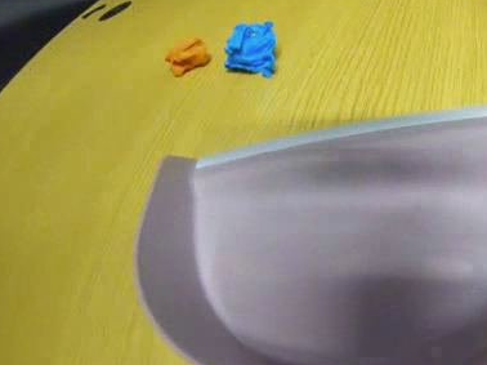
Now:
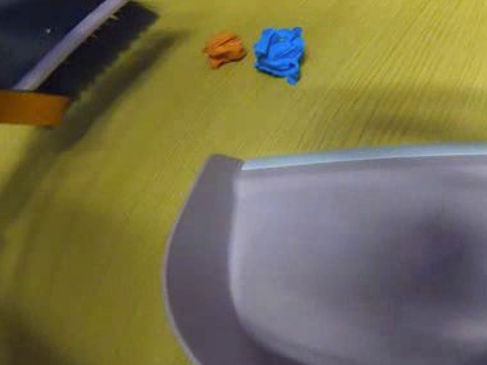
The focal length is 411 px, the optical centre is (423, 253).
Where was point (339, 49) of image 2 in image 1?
[308, 43]
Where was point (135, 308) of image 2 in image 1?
[139, 318]
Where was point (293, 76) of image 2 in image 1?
[268, 70]
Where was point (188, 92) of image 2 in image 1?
[156, 100]
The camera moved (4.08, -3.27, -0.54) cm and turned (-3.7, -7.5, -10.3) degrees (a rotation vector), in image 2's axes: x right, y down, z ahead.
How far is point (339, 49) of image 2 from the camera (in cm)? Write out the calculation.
Same point in image 1: (308, 43)
Lens distortion: too large to triangulate
Depth ≈ 24.9 cm
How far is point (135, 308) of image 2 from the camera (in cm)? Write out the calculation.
Same point in image 1: (139, 318)
Lens distortion: too large to triangulate
Depth ≈ 18.4 cm
